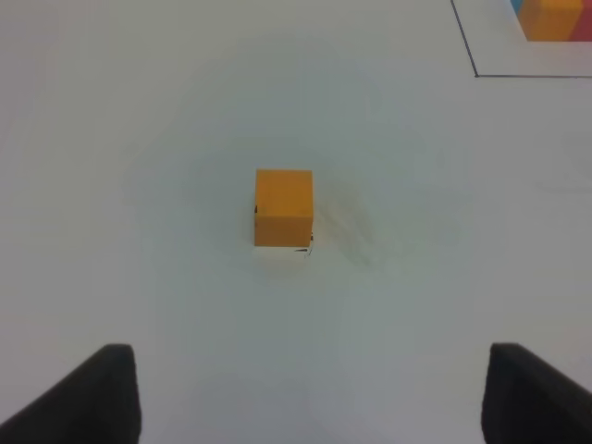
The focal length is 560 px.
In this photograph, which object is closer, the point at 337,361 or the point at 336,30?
the point at 337,361

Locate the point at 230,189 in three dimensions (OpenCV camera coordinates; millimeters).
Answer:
(-55, -28, 436)

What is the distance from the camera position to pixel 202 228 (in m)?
0.416

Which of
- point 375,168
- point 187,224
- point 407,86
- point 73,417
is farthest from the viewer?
point 407,86

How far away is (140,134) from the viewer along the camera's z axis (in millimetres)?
459

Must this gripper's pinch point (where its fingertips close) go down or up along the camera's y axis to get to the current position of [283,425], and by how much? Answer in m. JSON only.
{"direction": "down", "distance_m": 0.092}

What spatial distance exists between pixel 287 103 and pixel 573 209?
249 mm

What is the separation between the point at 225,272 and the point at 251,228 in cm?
4.1

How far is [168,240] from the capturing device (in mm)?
409

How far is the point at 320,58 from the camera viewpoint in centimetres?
52.1

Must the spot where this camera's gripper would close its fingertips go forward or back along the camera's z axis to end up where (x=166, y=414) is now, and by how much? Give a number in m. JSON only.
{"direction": "forward", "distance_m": 0.220}

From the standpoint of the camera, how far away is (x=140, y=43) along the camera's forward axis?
51.5 centimetres

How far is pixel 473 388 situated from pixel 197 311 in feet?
0.616

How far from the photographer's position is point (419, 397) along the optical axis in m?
0.360

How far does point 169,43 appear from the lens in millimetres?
518

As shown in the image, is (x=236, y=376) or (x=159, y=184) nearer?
(x=236, y=376)

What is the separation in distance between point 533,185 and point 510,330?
0.133 metres

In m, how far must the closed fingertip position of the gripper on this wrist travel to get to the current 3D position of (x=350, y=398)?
0.248

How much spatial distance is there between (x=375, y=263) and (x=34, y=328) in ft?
0.768

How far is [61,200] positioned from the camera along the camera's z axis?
1.380 ft

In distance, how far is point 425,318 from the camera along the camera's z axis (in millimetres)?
389

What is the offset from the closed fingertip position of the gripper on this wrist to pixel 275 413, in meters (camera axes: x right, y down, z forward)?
(-0.019, 0.086, 0.225)

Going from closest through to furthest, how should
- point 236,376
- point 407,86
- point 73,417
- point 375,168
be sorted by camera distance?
point 73,417, point 236,376, point 375,168, point 407,86

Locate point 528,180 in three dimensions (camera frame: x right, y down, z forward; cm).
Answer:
(18.5, -3.6, 46.0)

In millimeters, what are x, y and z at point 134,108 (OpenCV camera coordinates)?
(-140, -98, 473)

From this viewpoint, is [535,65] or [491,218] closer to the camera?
[491,218]

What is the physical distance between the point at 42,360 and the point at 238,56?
1.002ft
